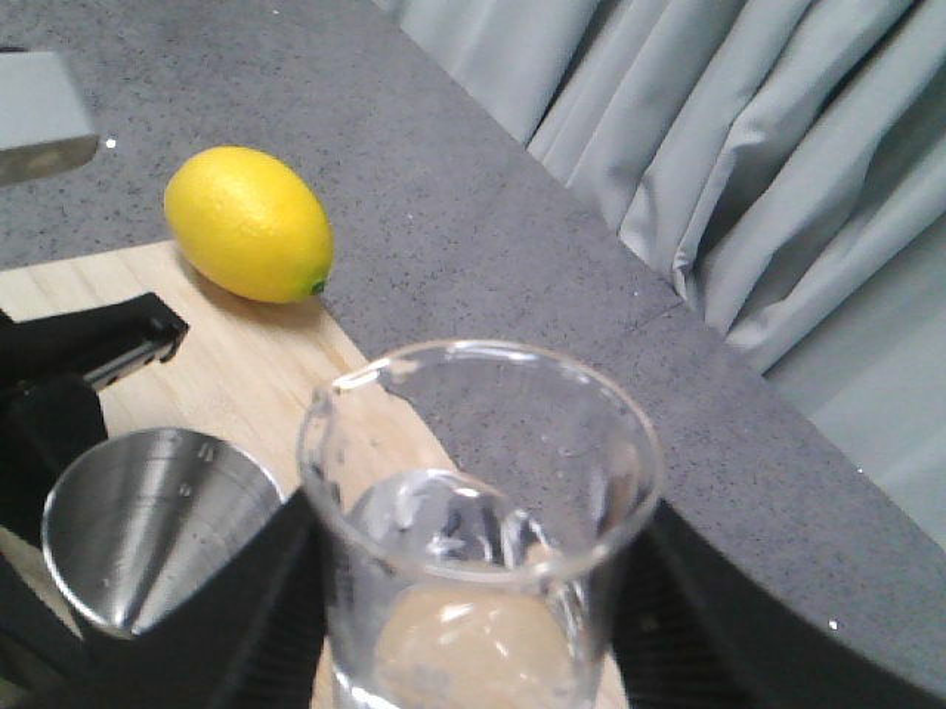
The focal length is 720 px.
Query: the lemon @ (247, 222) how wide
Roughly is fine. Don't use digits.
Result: Eight centimetres
